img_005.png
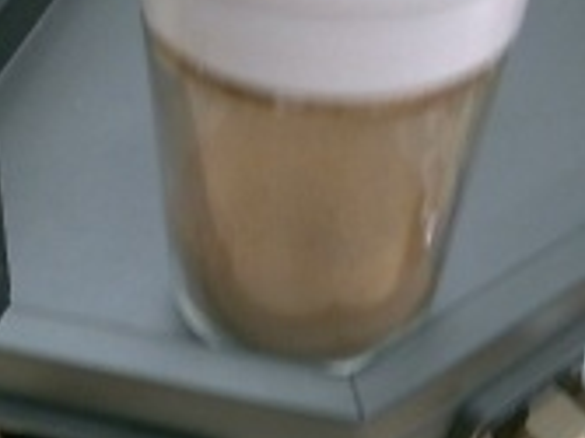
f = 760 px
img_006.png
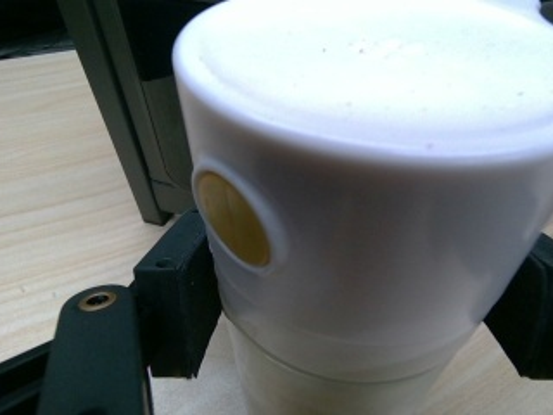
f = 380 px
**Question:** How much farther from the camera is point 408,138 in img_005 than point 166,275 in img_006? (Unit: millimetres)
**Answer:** 46 millimetres

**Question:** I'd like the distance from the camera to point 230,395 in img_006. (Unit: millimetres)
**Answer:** about 146 millimetres

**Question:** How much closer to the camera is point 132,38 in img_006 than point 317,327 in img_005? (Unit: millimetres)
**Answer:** 21 millimetres

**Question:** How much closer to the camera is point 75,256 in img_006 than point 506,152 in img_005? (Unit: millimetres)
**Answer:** 54 millimetres

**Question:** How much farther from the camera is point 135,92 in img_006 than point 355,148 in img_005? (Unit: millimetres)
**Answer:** 21 millimetres

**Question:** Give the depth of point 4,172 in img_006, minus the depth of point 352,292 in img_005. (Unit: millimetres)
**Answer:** 92 millimetres

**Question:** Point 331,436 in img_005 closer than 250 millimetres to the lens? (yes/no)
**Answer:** yes

